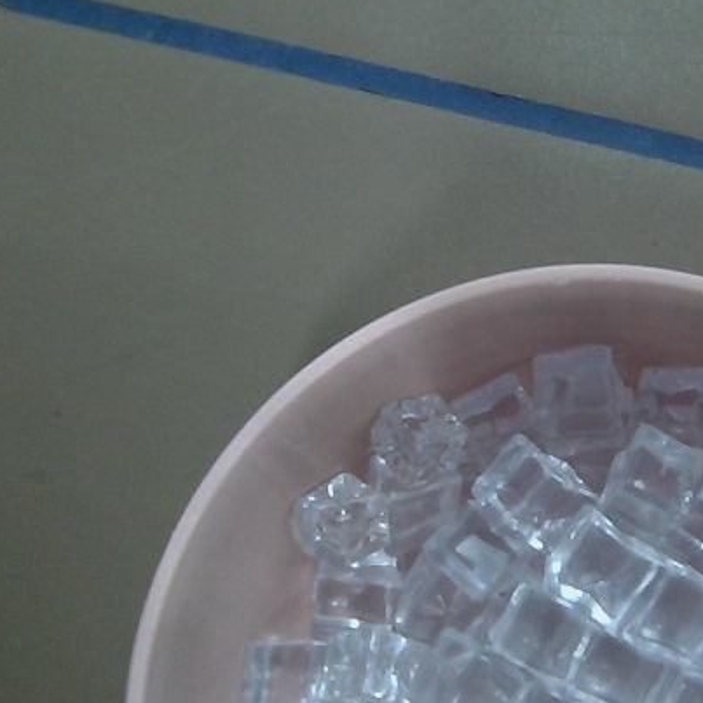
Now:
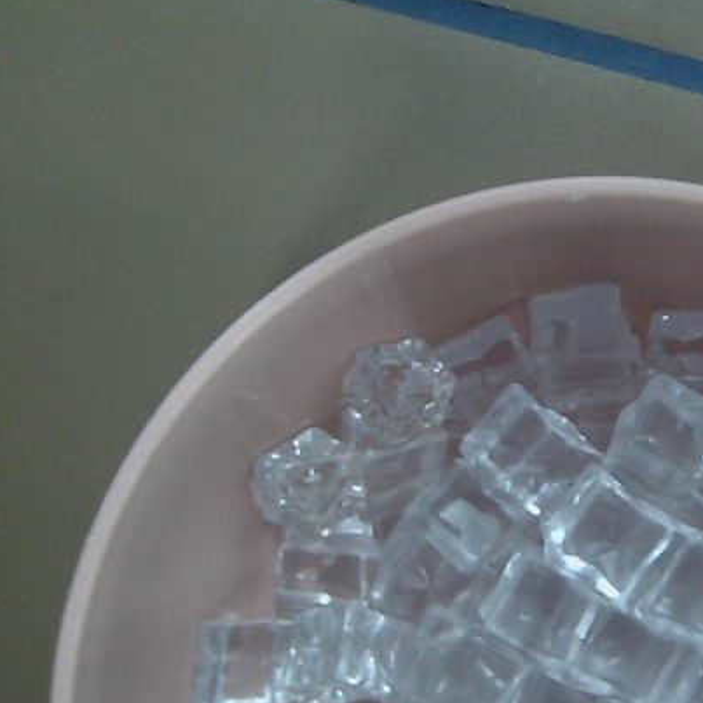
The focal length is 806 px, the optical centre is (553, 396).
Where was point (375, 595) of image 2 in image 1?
[398, 620]
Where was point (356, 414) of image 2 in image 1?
[382, 460]
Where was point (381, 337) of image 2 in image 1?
[403, 394]
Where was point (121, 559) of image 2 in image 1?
[184, 586]
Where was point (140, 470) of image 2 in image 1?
[201, 512]
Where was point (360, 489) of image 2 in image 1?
[385, 526]
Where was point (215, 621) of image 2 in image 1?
[260, 642]
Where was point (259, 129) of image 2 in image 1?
[300, 208]
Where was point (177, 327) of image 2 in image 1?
[228, 381]
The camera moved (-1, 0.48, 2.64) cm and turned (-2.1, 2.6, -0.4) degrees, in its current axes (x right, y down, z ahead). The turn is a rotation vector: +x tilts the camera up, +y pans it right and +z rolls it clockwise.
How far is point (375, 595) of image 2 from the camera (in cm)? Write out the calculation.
Same point in image 1: (398, 620)
Lens distortion: small
Corrected for the turn = (398, 620) rotated by (2.1, -2.6, 0.4) degrees = (360, 589)
Disparity in x = 360 − 375 = -15 px
Pixels from centre = 360 − 553 = -193 px
Depth = (focal length × move right − pixels from centre × move ahead) / disparity = (806 × (-1) − (-193) × 2.64) / (-15) = (-806 − (-509.52)) / (-15) = -296.48 / (-15) = 19.8 cm
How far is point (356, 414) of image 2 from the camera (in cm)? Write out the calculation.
Same point in image 1: (382, 460)
Lens distortion: small
Corrected for the turn = (382, 460) rotated by (2.1, -2.6, 0.4) degrees = (343, 430)
Disparity in y = 430 − 414 = 16 px
Pixels from centre = 430 − 396 = 34 px
Depth = (focal length × move down − pixels from centre × move ahead) / disparity = (806 × 0.48 − 34 × 2.64) / 16 = (386.88 − 89.76) / 16 = 297.12 / 16 = 18.6 cm
